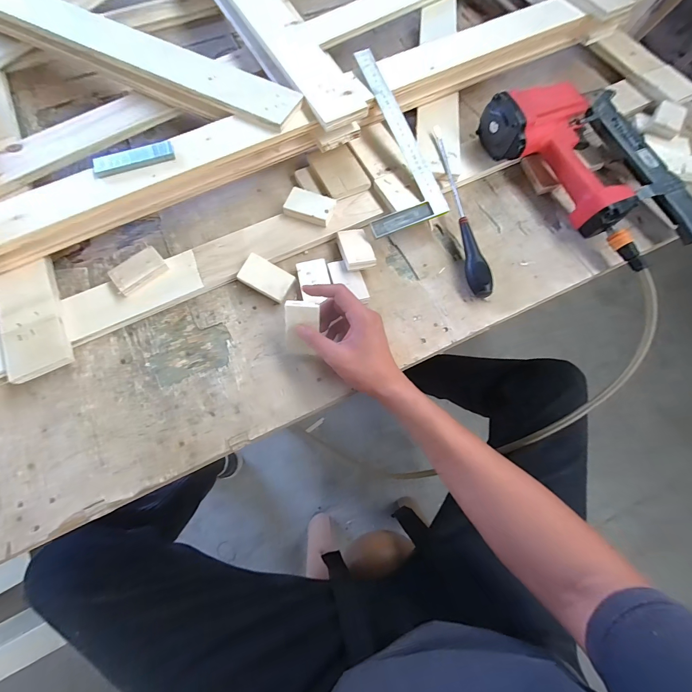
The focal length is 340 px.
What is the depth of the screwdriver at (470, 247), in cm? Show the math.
Edges: (430, 133), (486, 298)
Real size across the view ≈ 27.3 cm
Size in pixels = √((486 - 430)² + (298 - 133)²) = 174 px
Depth = focal length × real size / size in pixels = 340 × 27.3 / 174 = 53.3 cm
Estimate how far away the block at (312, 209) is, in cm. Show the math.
Edges: (286, 199), (332, 214)
Real size across the view ≈ 7.5 cm
Size in pixels = √((332 - 286)² + (214 - 199)²) = 48 px
Depth = focal length × real size / size in pixels = 340 × 7.5 / 48 = 53.1 cm
